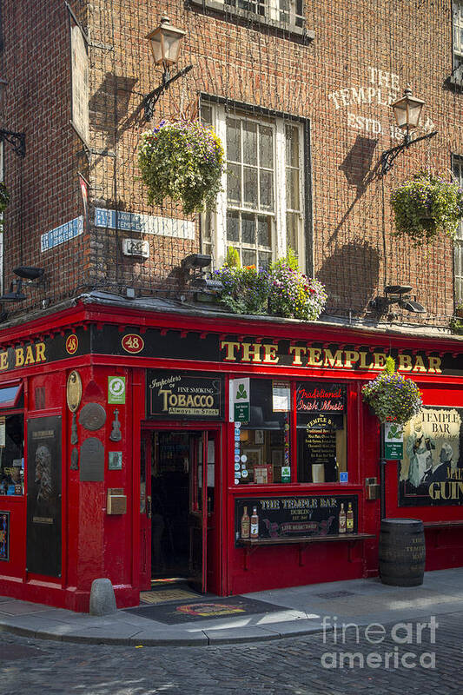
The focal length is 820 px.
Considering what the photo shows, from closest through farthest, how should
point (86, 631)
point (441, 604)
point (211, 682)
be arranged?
point (211, 682) < point (86, 631) < point (441, 604)

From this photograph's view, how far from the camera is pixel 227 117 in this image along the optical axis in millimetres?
13086

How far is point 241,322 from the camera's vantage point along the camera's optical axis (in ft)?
39.9

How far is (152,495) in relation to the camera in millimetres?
13453

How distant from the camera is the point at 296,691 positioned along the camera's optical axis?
7309mm

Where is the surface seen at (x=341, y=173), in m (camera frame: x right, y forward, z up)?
(1.88, 14.06, 2.97)

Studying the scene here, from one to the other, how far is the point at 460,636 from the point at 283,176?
24.8 ft

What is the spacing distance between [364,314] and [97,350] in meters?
5.07

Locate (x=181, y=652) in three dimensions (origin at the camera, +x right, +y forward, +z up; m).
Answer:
(-0.53, 8.79, -3.25)

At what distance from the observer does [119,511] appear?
11.0 m

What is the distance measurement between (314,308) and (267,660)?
5.98 meters

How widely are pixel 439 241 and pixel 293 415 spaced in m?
4.85

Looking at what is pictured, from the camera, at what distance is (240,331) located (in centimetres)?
1223

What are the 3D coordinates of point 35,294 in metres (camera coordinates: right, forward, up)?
(-3.03, 12.73, 0.81)

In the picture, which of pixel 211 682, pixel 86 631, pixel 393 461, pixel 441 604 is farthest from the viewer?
pixel 393 461

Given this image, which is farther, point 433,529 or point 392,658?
point 433,529

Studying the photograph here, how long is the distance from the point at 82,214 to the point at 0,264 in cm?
286

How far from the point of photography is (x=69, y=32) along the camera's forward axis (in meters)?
12.0

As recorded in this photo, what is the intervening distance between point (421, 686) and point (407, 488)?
267 inches

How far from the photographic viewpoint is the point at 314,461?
13164mm

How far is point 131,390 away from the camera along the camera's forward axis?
447 inches

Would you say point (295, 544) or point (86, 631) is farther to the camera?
point (295, 544)
